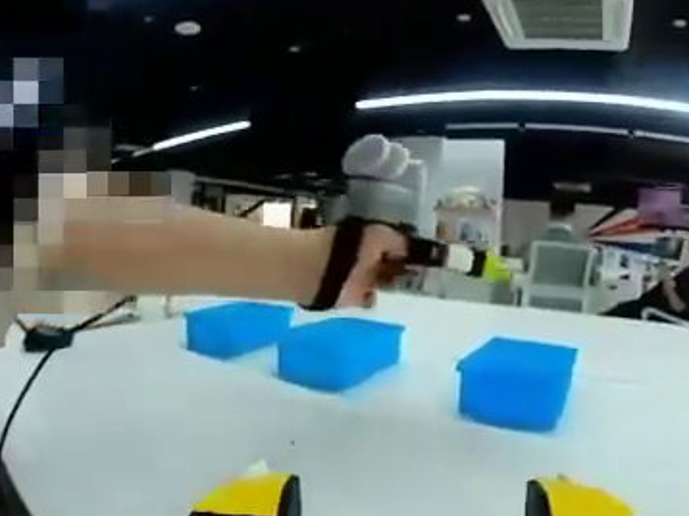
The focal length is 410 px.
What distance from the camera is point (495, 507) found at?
23.4 cm

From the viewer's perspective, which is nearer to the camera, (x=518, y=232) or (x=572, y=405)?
(x=572, y=405)

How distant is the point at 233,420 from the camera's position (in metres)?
0.379

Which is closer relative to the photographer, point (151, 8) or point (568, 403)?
point (568, 403)

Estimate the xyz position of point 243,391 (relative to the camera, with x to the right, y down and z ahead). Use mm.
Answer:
(-126, 157, 460)

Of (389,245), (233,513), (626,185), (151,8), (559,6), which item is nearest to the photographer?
(233,513)

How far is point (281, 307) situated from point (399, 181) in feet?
1.419

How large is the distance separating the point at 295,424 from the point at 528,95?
383.5 cm

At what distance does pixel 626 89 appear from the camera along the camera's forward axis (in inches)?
111.88

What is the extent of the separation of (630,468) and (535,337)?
497 millimetres

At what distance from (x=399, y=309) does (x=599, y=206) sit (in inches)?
172.75

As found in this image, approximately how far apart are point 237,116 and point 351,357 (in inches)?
190.94

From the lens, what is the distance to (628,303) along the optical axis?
2.093 m

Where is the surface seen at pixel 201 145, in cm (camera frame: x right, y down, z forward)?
(-189.0, -145.9, 489.2)

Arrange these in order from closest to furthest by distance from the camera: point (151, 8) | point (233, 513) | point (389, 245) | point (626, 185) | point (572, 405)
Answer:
point (233, 513)
point (389, 245)
point (572, 405)
point (151, 8)
point (626, 185)

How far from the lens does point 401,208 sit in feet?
1.141

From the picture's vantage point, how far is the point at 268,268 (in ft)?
1.028

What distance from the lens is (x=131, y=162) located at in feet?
16.403

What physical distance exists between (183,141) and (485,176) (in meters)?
3.862

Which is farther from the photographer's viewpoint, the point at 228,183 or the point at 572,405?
the point at 228,183

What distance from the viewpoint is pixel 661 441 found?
283 millimetres

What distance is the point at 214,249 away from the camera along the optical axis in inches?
11.44

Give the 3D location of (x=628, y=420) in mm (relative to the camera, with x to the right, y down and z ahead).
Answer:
(311, 180, 342)
